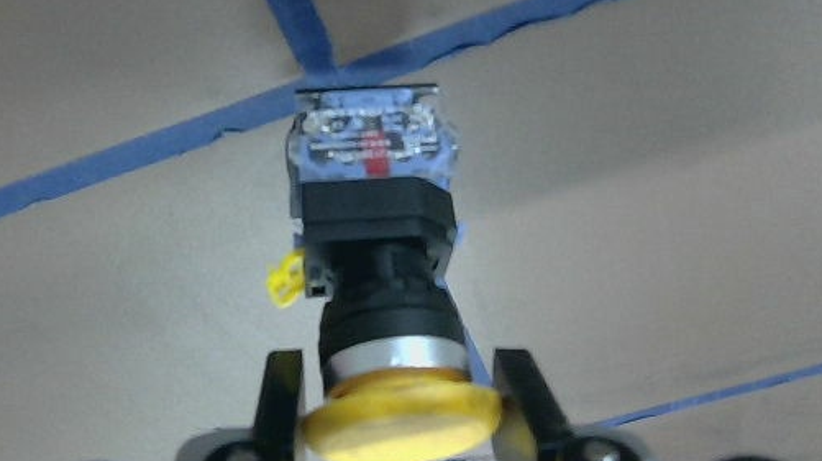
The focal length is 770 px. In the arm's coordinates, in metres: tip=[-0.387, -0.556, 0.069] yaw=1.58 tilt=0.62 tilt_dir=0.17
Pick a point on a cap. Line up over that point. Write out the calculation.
Cap: pixel (399, 422)
Where the gripper would land: (399, 387)
Gap right in the picture ≈ -0.004 m
Gap up in the picture ≈ 0.023 m (measured parallel to the ground, though from here the point appears below the landing spot)
Picture right, in the arm's axes = (cos(yaw), sin(yaw)) = (cos(1.58), sin(1.58)) = (-0.009, 1.000)
Picture up, in the arm's axes = (-sin(yaw), cos(yaw)) = (-1.000, -0.009)
Move = gap right × picture right + gap up × picture up = -0.004 × (-0.009, 1.000) + 0.023 × (-1.000, -0.009) = (-0.023, -0.004) m
New position = tip + move = (-0.387, -0.556) + (-0.023, -0.004) = (-0.410, -0.560) m
Distance to move = √((-0.023)² + (-0.004)²) = 0.023 m
Lined up already (within 0.02 m)? 0.023 ≥ 0.02, so no
